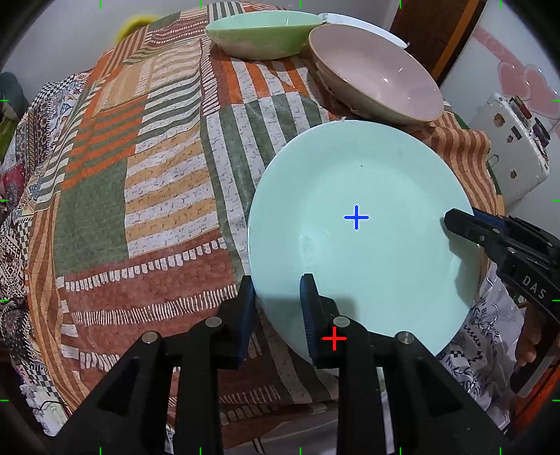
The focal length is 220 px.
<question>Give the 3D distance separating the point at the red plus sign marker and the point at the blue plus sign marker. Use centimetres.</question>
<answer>Around 9.3cm, point to point.</answer>
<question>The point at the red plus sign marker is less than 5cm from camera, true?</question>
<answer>no</answer>
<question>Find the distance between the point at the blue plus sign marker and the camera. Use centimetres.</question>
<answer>It's 14.3cm away.</answer>
